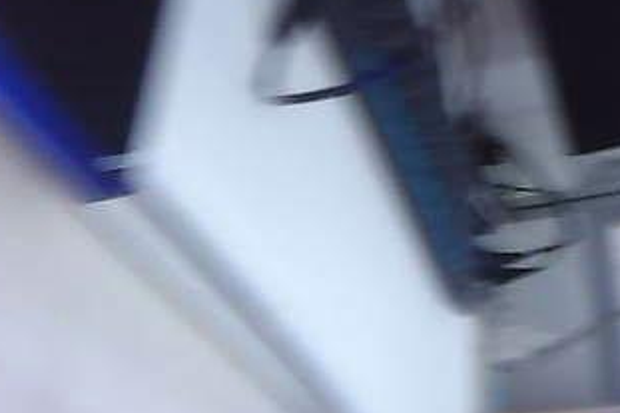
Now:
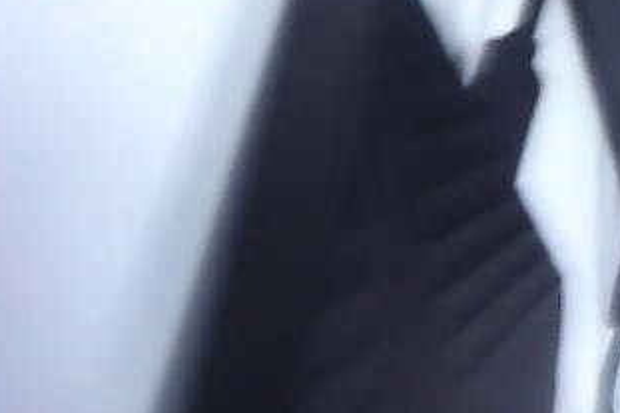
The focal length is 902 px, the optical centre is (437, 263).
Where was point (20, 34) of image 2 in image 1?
out of view
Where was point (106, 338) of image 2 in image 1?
out of view
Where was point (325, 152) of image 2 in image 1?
out of view
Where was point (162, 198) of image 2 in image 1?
out of view
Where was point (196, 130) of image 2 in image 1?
out of view
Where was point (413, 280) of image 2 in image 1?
out of view
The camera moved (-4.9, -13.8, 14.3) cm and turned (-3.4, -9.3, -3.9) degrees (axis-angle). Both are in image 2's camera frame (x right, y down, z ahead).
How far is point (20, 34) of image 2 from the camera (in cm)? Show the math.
In image 1: out of view, so can't triangulate
Estimated depth ≈ 7.0 cm
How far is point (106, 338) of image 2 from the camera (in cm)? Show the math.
In image 1: out of view, so can't triangulate
Estimated depth ≈ 7.5 cm
